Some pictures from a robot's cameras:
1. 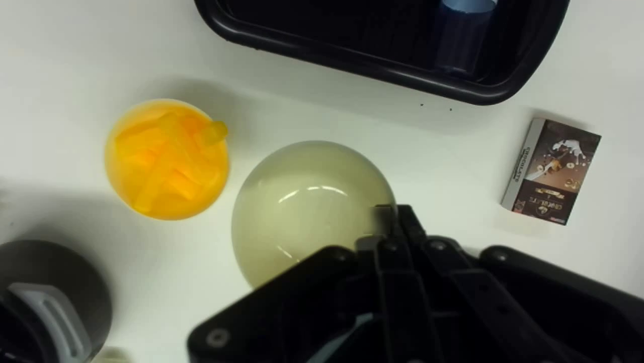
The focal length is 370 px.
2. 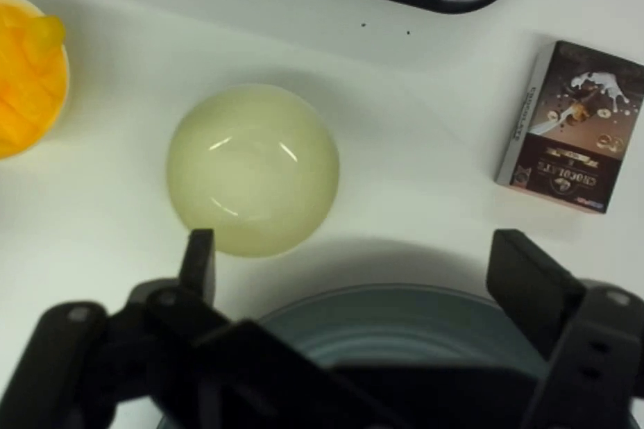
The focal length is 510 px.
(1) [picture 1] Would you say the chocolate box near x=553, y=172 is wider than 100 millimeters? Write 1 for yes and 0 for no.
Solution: 0
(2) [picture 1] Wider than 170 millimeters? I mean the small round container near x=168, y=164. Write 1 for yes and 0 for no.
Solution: 0
